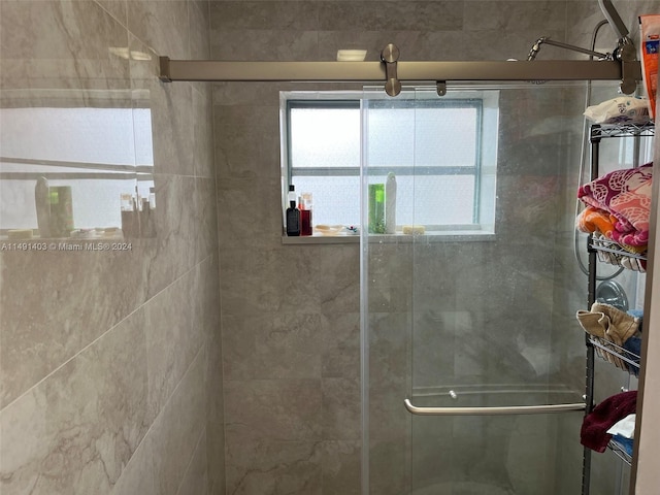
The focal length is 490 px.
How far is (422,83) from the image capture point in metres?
1.47

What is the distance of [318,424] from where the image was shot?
2252 mm

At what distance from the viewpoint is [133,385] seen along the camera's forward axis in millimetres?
1097

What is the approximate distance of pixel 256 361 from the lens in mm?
2211

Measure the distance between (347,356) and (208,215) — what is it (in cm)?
87

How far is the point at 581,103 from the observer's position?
1.53m

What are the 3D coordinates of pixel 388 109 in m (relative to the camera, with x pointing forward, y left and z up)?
(1.53, -0.18, 0.43)

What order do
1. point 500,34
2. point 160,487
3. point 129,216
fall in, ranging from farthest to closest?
point 500,34, point 160,487, point 129,216

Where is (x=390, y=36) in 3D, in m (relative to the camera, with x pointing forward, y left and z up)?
(2.04, -0.25, 0.87)

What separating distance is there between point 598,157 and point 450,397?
35.5 inches

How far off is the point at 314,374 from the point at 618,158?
1461 millimetres

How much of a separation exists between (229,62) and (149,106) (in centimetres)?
23

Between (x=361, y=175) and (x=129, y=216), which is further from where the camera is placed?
(x=361, y=175)

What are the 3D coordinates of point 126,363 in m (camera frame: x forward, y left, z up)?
(1.05, 0.44, -0.25)

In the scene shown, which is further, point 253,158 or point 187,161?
point 253,158

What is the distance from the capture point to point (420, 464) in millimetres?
1676

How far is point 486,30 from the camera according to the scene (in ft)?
6.68

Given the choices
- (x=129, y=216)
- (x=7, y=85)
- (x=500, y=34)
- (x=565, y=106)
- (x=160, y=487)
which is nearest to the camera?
(x=7, y=85)

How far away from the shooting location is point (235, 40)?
201 cm

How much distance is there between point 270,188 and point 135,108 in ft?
3.32

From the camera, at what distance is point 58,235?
78 centimetres

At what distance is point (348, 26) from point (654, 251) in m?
1.74
